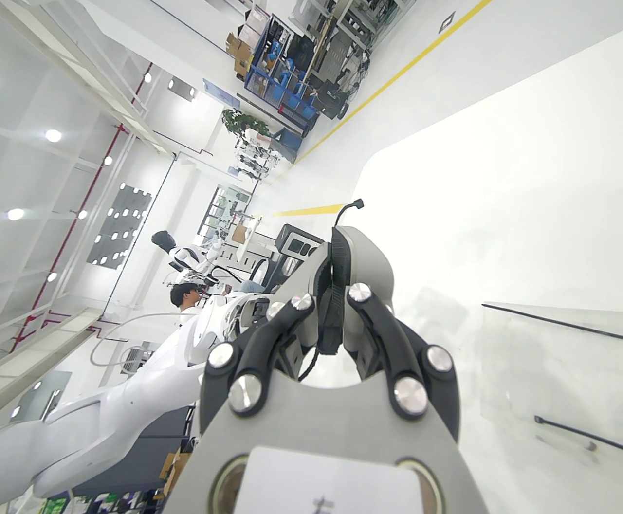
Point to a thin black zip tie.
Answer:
(359, 204)

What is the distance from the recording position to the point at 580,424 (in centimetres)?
15.3

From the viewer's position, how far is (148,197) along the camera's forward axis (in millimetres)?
5269

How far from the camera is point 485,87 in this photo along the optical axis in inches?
49.51

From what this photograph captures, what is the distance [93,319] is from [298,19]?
23.668ft

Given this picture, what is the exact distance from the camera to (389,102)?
224.2 cm

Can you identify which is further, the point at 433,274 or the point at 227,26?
the point at 227,26

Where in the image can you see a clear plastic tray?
(559, 371)

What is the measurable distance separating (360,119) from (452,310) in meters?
2.966

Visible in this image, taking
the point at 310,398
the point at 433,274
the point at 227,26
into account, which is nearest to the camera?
the point at 310,398

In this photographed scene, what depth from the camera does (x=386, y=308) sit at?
0.086 metres

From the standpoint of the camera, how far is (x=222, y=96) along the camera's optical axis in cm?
442.2

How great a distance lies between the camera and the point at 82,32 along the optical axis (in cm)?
326.8

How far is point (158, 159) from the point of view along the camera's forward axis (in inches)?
210.49

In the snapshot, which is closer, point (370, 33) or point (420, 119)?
point (420, 119)

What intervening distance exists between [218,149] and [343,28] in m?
3.990

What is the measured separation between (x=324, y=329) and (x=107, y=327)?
23.843 feet

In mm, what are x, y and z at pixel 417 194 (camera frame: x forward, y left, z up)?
(390, -158, 82)

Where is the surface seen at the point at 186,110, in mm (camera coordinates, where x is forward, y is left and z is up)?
(5255, 3492, 3157)
